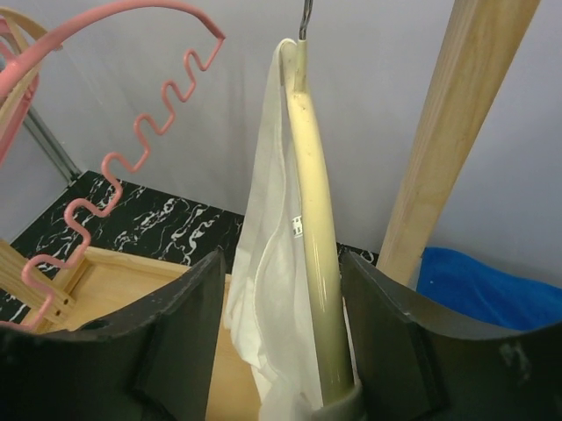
> How far forward until the jaws are level with the plain blue garment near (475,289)?
15.0 cm
